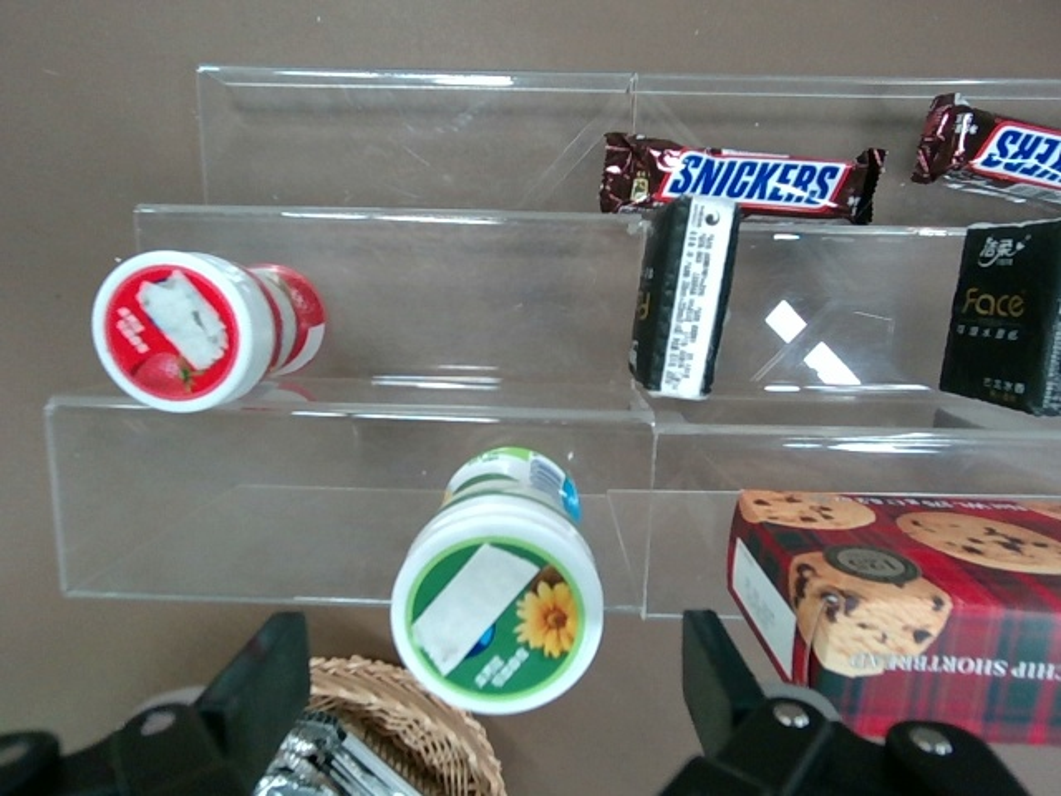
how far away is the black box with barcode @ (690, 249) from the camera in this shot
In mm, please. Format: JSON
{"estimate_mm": 235}
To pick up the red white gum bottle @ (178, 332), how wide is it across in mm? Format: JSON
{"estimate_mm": 53}
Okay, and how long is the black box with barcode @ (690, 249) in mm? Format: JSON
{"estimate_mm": 74}
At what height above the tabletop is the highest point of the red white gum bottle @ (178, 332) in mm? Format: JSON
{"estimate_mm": 171}
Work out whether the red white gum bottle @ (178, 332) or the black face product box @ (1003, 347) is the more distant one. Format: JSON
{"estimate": "black face product box"}
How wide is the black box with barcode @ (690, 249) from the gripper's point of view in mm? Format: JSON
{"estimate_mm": 35}
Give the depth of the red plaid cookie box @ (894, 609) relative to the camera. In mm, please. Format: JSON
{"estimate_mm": 161}
